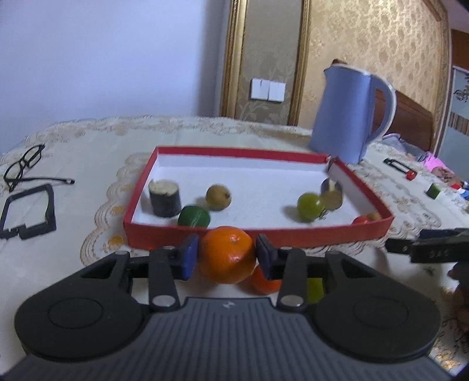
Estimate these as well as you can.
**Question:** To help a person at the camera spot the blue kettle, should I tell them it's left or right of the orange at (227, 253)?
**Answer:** Right

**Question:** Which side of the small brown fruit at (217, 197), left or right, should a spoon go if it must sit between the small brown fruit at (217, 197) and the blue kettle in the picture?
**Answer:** Right

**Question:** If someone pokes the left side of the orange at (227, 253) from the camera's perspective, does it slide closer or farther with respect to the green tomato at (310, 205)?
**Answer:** Closer

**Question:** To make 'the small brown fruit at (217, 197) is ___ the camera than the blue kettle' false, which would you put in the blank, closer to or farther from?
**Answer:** Farther from

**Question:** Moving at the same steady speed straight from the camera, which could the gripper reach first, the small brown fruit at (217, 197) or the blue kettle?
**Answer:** The small brown fruit

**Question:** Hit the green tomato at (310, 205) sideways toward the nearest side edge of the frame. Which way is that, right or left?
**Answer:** Right

